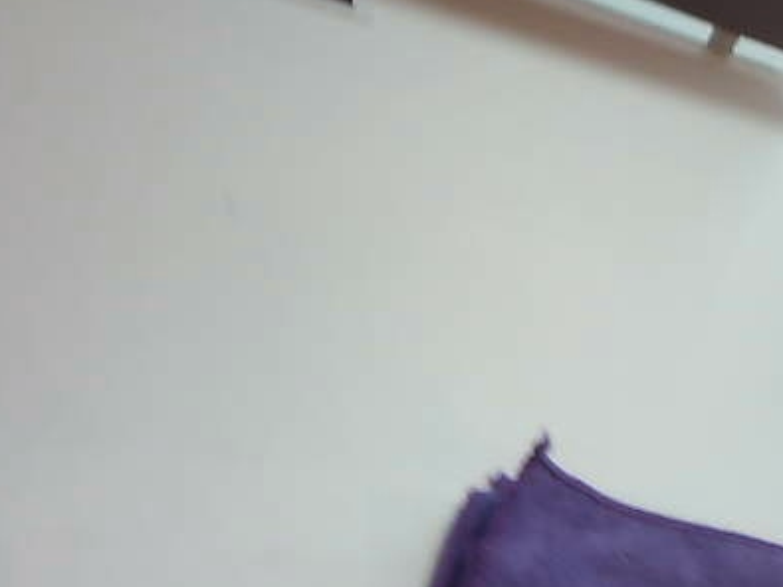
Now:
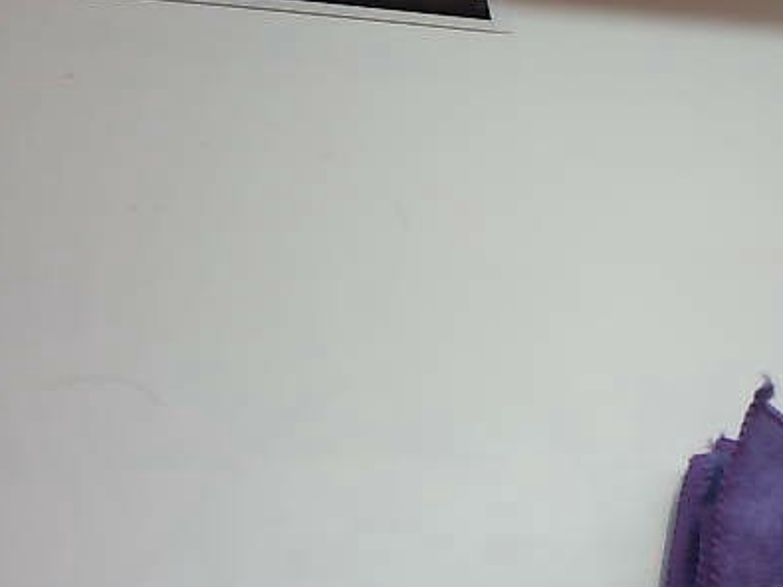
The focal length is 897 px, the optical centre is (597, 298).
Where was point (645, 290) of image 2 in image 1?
[457, 318]
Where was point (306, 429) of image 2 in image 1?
[95, 416]
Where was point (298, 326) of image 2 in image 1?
[101, 305]
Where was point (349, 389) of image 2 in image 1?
[147, 380]
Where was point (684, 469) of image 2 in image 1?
[462, 502]
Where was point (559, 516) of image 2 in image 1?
[337, 533]
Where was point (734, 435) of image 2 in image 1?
[512, 477]
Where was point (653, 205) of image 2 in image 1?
[479, 233]
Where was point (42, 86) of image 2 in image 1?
out of view
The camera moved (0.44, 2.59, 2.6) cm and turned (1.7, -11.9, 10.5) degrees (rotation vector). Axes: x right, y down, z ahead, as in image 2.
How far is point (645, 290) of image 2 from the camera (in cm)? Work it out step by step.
In image 1: (457, 318)
Lens distortion: small
Corrected for the turn = (457, 318) rotated by (-1.7, 11.9, -10.5) degrees = (652, 352)
Shift in y = 352 - 290 = 62 px
Pixels from centre = 352 - 298 = 54 px
Depth = (focal length × move down - pixels from centre × move ahead) / shift = (897 × 2.59 - 54 × 2.6) / 62 = (2323.23 - 140.4) / 62 = 2182.83 / 62 = 35.2 cm
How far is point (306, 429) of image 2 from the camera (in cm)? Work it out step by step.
In image 1: (95, 416)
Lens distortion: small
Corrected for the turn = (95, 416) rotated by (-1.7, 11.9, -10.5) degrees = (343, 499)
Shift in y = 499 - 429 = 70 px
Pixels from centre = 499 - 298 = 201 px
Depth = (focal length × move down - pixels from centre × move ahead) / shift = (897 × 2.59 - 201 × 2.6) / 70 = (2323.23 - 522.6) / 70 = 1800.63 / 70 = 25.7 cm
